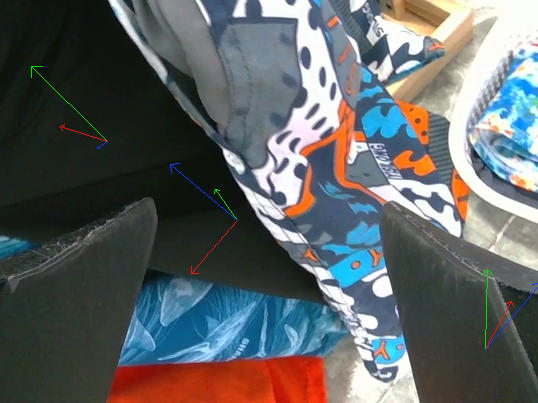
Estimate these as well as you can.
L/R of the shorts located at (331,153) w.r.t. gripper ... right
